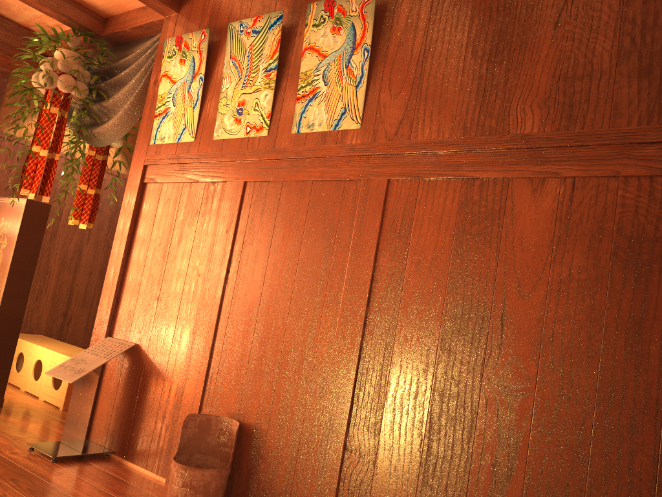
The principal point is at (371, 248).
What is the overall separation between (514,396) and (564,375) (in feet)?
0.56

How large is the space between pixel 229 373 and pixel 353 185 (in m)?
0.99

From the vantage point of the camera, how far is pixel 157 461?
2.64 metres

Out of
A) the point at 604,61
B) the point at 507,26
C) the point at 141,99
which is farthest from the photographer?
the point at 141,99

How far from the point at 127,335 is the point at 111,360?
6.6 inches

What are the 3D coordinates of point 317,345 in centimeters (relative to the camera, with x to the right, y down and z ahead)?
(-21, 38, 226)

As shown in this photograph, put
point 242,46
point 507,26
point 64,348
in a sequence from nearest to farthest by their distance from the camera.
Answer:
1. point 507,26
2. point 242,46
3. point 64,348

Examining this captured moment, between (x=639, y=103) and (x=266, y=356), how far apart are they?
168 centimetres

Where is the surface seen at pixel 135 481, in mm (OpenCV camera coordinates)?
(-1042, 1028, 2529)

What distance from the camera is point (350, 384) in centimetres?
213

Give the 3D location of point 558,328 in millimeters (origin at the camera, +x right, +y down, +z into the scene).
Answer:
(576, 246, 1759)

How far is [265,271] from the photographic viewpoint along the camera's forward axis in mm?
2503

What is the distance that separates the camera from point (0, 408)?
3432 mm

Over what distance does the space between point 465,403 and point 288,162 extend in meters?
1.30

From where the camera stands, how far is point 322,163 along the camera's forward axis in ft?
7.97

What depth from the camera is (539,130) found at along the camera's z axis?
74.8 inches

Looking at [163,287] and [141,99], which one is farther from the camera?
[141,99]

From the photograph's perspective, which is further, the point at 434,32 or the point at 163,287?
the point at 163,287

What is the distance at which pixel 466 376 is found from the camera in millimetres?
1892

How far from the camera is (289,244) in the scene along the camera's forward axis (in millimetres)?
2454

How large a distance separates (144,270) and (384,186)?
4.92 feet

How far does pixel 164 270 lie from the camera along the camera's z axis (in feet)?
9.50
